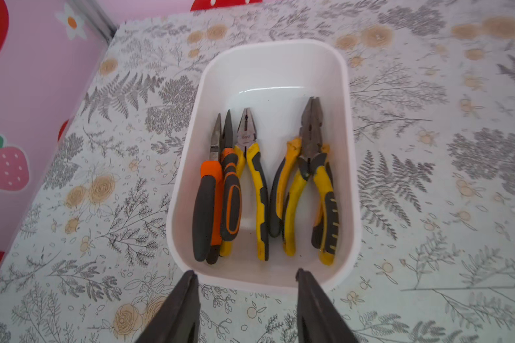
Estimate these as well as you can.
| lateral correction for the white storage box at (273,65) | Right. |
| forward TCP travel left to the white storage box at (273,65) | 23.5 centimeters. |
| Image vertical correction to aim the gripper at the white storage box at (273,65) | Up. |
